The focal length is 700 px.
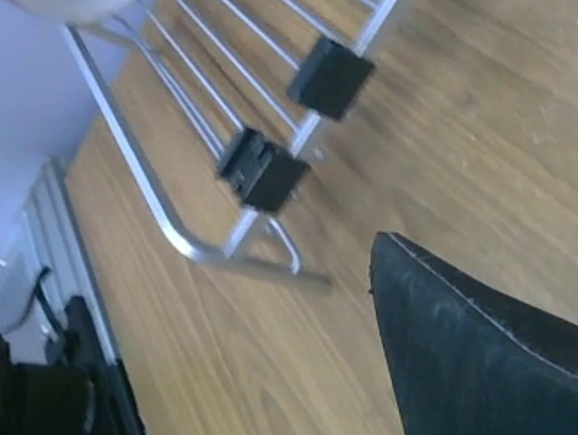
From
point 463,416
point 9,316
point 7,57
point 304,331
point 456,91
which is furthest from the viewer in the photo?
point 9,316

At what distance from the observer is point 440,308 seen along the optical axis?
0.364 ft

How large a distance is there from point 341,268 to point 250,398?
0.10 meters

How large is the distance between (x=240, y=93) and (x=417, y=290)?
14.75 inches

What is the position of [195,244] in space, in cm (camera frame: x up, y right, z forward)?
(-1.2, -4.4, 33.0)

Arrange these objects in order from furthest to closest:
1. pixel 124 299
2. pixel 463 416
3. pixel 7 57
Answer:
pixel 7 57
pixel 124 299
pixel 463 416

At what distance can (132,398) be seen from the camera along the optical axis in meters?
0.52

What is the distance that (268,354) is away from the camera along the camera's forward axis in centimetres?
40.7

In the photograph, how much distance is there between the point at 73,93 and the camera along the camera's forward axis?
26.97 inches

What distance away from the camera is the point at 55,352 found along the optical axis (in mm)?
589

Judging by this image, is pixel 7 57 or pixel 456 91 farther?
pixel 7 57

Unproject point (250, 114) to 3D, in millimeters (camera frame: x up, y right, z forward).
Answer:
(69, -26, 466)

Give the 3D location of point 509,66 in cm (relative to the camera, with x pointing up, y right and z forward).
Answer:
(6.8, 9.9, 32.3)

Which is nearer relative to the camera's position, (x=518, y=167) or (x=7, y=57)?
(x=518, y=167)

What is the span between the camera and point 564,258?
290 millimetres

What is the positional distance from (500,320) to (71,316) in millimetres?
545

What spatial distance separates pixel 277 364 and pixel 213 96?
20.4 cm

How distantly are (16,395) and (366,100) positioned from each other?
0.32m

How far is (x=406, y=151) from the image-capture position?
0.36 metres

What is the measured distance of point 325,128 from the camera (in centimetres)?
31.3

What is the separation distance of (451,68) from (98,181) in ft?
1.25

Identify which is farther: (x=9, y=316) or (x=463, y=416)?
(x=9, y=316)

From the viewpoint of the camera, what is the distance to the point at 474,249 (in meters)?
0.32
